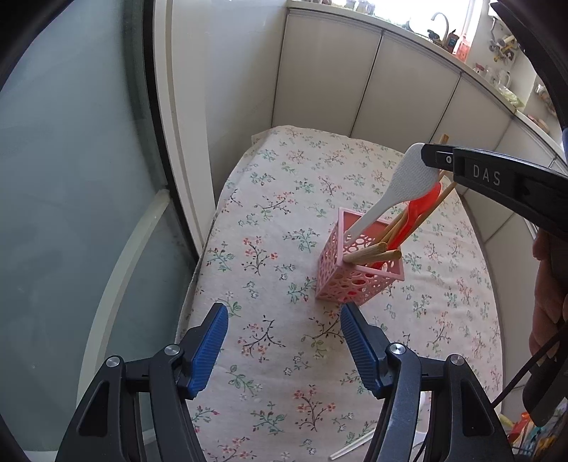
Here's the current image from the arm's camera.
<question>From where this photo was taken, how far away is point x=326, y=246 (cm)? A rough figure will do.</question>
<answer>About 28 cm.</answer>
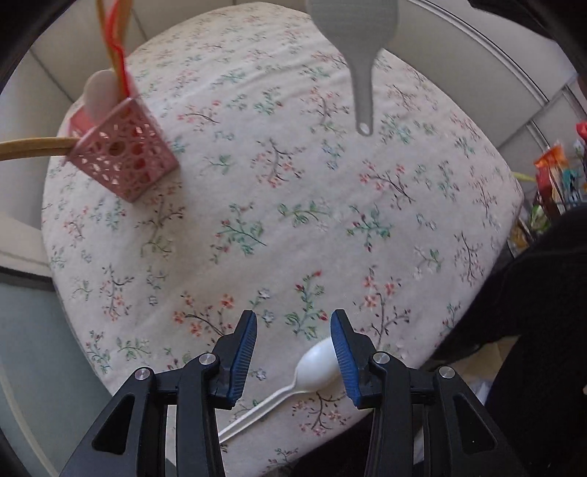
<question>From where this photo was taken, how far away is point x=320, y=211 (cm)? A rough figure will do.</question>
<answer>About 18 cm.</answer>
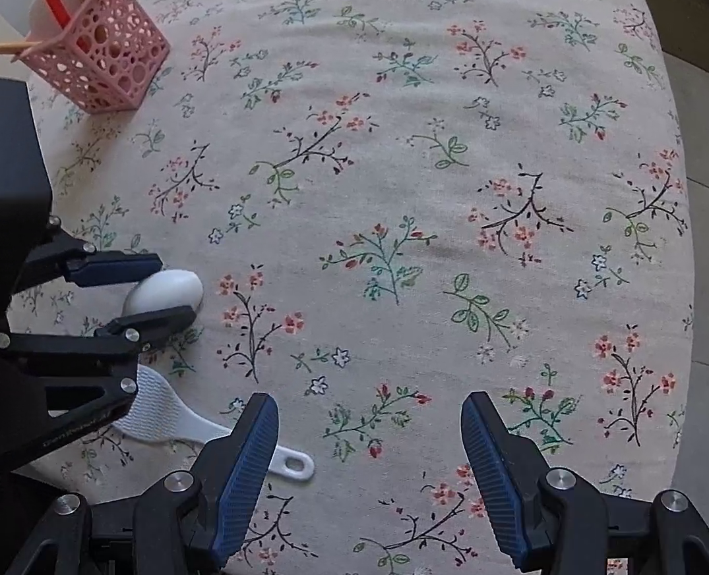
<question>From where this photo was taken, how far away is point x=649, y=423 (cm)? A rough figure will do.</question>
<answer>About 16 cm.</answer>
